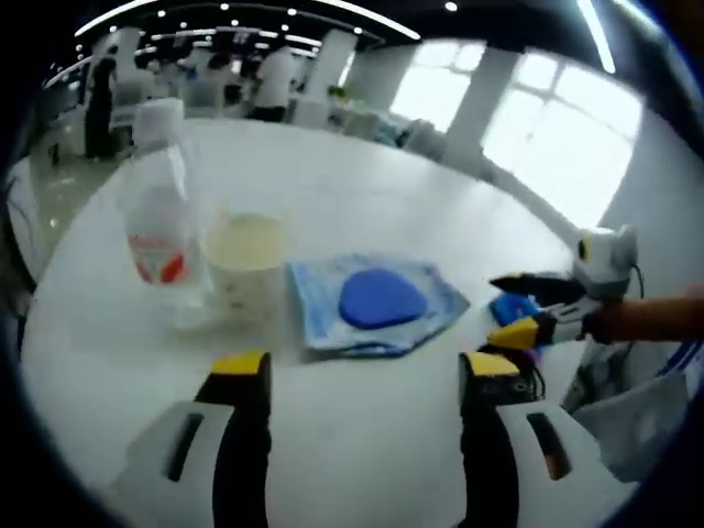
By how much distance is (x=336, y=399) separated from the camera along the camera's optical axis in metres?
0.170

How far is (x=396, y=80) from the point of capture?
12.136 ft

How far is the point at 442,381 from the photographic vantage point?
21.4 centimetres

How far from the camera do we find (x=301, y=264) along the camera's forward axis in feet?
0.824

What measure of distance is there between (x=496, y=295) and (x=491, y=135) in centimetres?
284.4

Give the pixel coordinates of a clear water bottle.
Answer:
(162, 215)

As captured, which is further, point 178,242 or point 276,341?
point 276,341

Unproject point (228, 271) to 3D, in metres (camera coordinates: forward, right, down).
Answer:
(0.141, -0.091, 0.008)

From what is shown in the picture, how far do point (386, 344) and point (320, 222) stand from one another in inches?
8.64

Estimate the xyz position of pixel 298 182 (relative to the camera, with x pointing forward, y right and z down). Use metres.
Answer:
(0.447, -0.128, -0.158)

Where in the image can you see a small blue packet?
[513, 307]

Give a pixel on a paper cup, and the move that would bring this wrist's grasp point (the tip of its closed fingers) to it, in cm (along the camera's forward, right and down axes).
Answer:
(246, 263), offset (2.6, -7.8, -4.8)

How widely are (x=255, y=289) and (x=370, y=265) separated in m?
0.163

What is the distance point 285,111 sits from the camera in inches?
86.56

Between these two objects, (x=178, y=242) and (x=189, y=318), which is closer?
(x=178, y=242)

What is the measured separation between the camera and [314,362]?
191 mm

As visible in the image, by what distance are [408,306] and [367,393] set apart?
117 millimetres

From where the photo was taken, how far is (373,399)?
180mm

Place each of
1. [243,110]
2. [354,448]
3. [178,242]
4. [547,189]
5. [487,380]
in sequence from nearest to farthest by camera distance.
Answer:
[487,380]
[178,242]
[354,448]
[547,189]
[243,110]

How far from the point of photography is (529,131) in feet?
6.002
